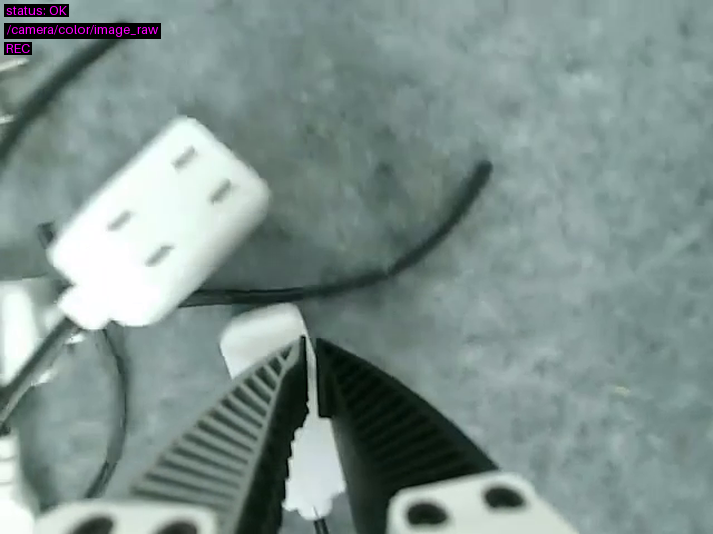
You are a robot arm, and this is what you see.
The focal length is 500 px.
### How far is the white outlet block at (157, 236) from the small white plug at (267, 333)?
36 mm

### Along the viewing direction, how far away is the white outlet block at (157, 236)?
113 mm

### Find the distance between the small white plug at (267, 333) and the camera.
129 mm

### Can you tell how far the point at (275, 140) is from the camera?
133 mm

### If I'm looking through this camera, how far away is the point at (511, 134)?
134 mm

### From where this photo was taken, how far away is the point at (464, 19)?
130 mm

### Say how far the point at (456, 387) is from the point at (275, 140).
84 mm

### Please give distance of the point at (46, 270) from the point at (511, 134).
130 mm

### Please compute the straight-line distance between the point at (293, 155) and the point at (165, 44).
42 mm

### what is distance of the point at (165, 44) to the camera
129 mm

